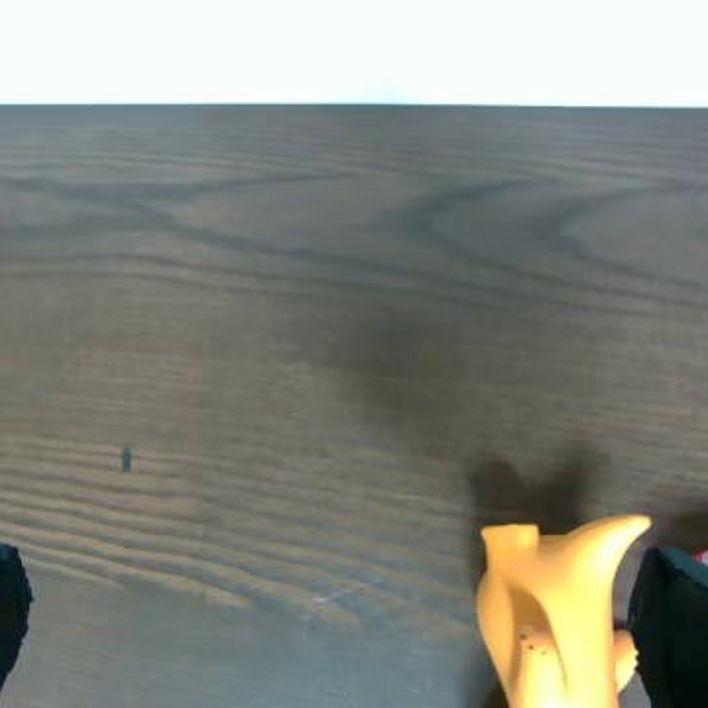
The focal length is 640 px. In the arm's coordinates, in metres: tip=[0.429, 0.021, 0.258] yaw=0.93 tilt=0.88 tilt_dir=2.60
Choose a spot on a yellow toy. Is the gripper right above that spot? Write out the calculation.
Yellow toy: pixel (563, 659)
Spot straight below the gripper: (375, 622)
Gap right in the picture ≈ 0.078 m
Gap up in the picture ≈ -0.016 m
Picture right, in the arm's axes = (cos(yaw), sin(yaw)) = (cos(0.93), sin(0.93)) = (0.598, 0.802)
Picture up, in the arm's axes = (-sin(yaw), cos(yaw)) = (-0.802, 0.598)
Move = gap right · picture right + gap up · picture up = 0.078 · (0.598, 0.802) + (-0.016) · (-0.802, 0.598) = (0.059, 0.053) m
Goal = tip + move = (0.429, 0.021) + (0.059, 0.053) = (0.488, 0.074) m
Distance to move = √(0.059² + 0.053²) = 0.079 m
Lined up (within 0.02 m)? 0.079 ≥ 0.02, so no
